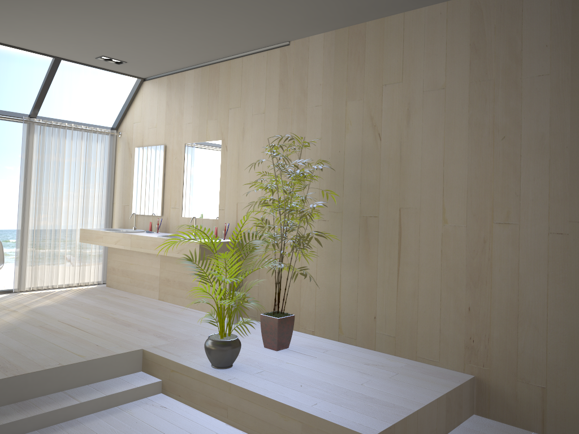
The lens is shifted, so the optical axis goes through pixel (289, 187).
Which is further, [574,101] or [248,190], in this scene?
[248,190]

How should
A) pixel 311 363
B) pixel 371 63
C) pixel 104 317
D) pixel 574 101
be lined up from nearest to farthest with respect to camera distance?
pixel 574 101, pixel 311 363, pixel 371 63, pixel 104 317

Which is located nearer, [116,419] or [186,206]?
[116,419]

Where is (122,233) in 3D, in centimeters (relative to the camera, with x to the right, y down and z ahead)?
(-192, 53, 576)

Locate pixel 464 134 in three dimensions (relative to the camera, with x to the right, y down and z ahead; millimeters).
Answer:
(1285, -388, 3675)

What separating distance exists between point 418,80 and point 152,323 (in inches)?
127

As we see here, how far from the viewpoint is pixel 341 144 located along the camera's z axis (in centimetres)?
440

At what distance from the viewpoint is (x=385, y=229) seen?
4063mm

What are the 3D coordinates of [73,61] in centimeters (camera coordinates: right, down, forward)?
(-252, -146, 584)

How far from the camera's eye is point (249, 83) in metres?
5.23

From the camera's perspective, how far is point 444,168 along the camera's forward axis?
376 centimetres

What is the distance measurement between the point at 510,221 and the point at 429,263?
26.7 inches

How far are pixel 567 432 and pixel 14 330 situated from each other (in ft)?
14.0

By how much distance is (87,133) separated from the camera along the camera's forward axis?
21.6ft

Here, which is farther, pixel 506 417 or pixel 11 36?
pixel 11 36

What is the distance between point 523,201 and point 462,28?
1.36 meters

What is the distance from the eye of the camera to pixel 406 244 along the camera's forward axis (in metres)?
3.93

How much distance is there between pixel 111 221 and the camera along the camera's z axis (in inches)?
266

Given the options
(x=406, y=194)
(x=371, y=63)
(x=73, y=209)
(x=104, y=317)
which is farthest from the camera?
(x=73, y=209)

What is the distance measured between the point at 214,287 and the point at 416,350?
5.39ft

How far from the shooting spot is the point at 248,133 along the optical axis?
5195 mm

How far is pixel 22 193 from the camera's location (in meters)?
5.93

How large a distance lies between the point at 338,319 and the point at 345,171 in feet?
4.19
